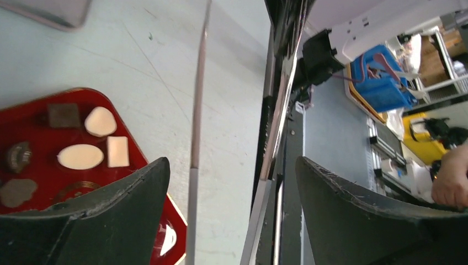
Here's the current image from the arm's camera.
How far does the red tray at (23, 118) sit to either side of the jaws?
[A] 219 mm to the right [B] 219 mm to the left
B
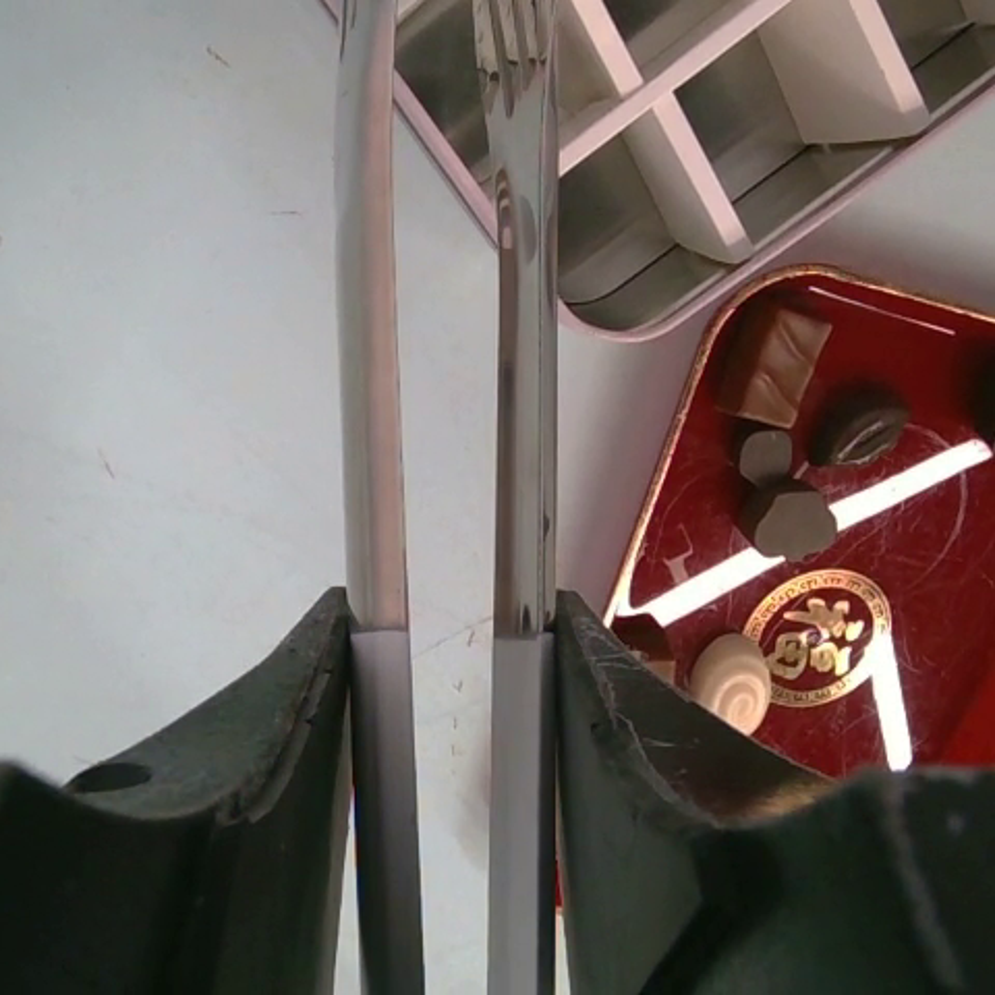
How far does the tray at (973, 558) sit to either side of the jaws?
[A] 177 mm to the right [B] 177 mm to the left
A
